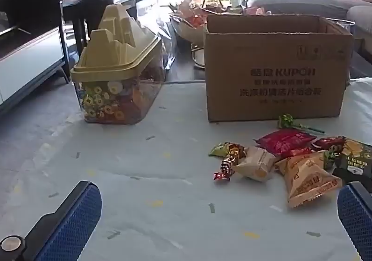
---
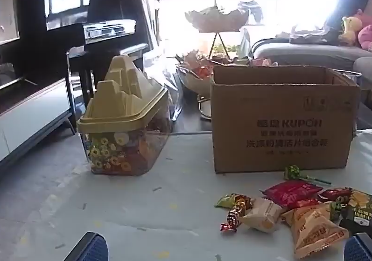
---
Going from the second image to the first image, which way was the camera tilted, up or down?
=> down
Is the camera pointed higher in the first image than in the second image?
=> no
